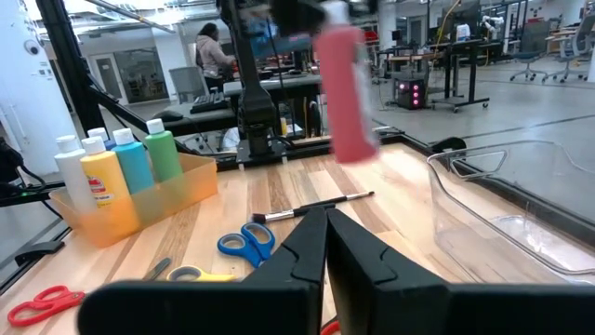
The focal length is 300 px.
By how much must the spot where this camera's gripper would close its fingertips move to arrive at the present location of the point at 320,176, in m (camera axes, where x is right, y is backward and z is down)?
(0.037, -0.529, -0.004)

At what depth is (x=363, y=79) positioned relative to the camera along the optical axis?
30.3 cm

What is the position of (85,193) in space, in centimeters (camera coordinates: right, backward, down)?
(-34.4, -48.7, 3.8)

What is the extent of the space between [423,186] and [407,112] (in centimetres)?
464.1

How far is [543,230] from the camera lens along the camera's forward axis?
14.86 inches

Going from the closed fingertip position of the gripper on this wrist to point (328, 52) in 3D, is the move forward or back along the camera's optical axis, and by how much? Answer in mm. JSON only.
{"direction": "forward", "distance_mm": 185}

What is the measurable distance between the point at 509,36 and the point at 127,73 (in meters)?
6.423

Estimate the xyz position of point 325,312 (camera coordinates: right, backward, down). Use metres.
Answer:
(0.028, -0.301, 0.143)

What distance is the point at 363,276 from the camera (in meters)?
0.062

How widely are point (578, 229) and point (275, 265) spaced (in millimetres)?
451

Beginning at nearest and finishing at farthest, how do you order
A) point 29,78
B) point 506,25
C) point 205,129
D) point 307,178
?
point 307,178, point 205,129, point 29,78, point 506,25

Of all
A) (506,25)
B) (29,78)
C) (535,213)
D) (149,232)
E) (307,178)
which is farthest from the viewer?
(506,25)

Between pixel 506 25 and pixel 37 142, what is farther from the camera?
pixel 506 25

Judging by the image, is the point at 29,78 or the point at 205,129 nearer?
the point at 205,129

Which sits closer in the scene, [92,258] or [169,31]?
[92,258]

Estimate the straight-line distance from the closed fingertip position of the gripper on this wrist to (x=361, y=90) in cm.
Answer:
22.4

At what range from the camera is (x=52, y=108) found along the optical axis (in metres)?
3.400

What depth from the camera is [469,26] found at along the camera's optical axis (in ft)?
13.469

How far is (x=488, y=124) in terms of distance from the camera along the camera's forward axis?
3.720 meters

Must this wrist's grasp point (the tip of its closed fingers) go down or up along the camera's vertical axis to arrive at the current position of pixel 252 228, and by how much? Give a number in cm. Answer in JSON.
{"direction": "down", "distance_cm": 7.1}

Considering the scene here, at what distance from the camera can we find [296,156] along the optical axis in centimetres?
76.3

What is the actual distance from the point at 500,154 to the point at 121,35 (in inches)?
202.07

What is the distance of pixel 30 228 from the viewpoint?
265.4 cm

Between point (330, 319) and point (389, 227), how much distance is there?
0.181 meters

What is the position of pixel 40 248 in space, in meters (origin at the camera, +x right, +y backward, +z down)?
(-0.412, -0.479, 0.127)

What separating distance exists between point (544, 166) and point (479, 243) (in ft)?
0.467

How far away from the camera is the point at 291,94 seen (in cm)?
127.9
